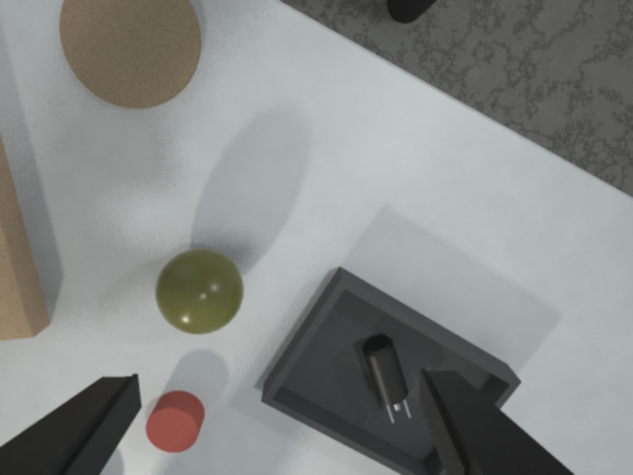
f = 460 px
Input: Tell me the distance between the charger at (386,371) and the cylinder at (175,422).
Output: The Euclidean distance from the charger at (386,371) to the cylinder at (175,422) measures 15.7 centimeters.
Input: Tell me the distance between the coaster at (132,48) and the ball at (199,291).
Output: The Euclidean distance from the coaster at (132,48) to the ball at (199,291) measures 15.8 centimeters.
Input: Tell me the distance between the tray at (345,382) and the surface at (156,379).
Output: The Euclidean distance from the tray at (345,382) to the surface at (156,379) measures 14.4 centimeters.
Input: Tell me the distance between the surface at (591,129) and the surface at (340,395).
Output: The Euclidean distance from the surface at (591,129) to the surface at (340,395) measures 112.0 centimeters.
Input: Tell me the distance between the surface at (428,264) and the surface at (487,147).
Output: The Euclidean distance from the surface at (428,264) to the surface at (487,147) measures 9.0 centimeters.
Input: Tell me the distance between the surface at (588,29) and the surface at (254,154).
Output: The Euclidean distance from the surface at (588,29) to the surface at (254,154) measures 113.9 centimeters.
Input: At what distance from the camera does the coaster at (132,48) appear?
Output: The camera is separated from the coaster at (132,48) by 29.3 centimeters.
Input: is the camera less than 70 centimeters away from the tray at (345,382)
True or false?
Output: True
